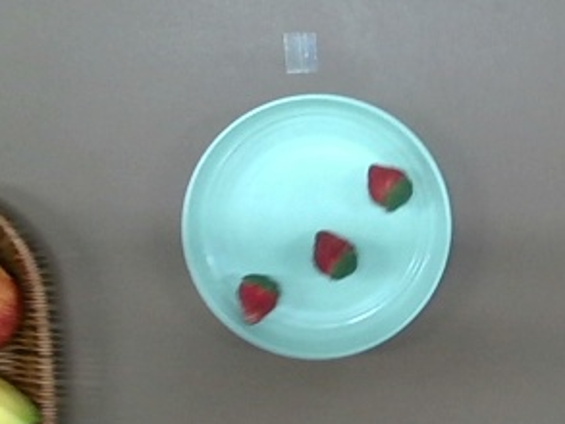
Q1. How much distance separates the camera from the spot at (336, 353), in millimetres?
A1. 565mm

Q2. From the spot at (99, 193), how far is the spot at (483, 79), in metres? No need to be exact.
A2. 0.31m

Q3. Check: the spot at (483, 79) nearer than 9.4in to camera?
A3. No

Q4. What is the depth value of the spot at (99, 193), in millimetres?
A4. 588mm

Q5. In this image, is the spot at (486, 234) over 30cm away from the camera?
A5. Yes

